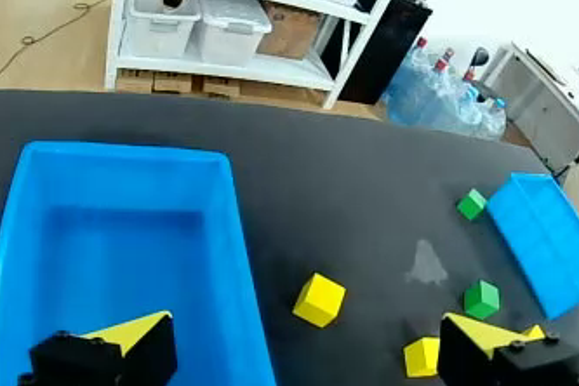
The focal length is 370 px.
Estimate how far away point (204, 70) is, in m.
1.501
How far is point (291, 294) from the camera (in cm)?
31.3
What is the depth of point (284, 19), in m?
1.584
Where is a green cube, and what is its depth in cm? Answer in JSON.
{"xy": [480, 299], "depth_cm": 36.2}
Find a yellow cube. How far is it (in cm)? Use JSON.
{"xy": [317, 306], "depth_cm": 28.4}
